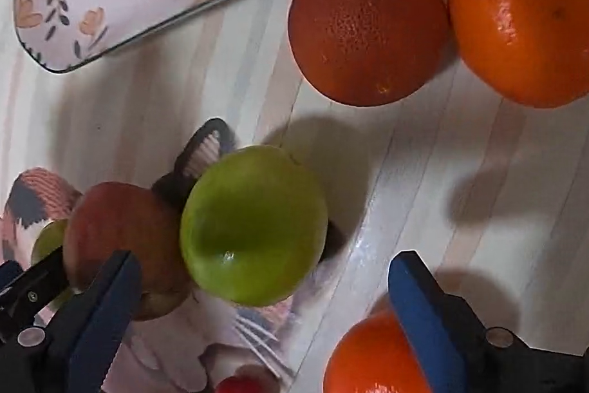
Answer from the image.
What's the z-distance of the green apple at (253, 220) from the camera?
Around 5 inches
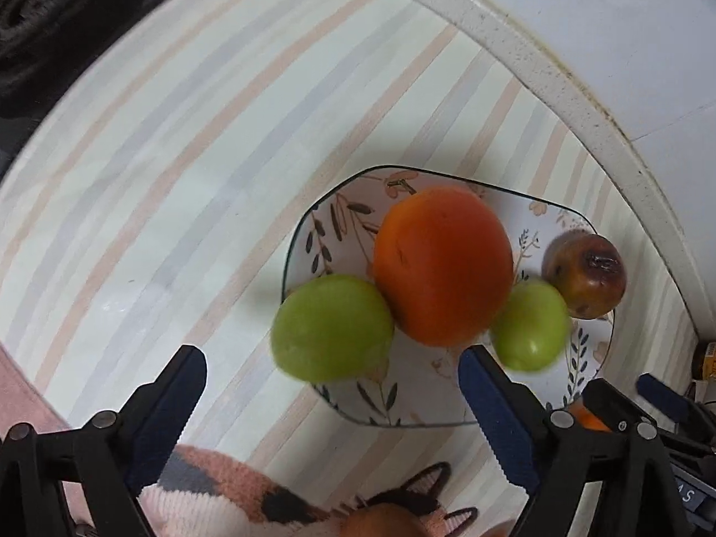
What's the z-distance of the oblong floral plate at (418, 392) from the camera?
Around 8 inches
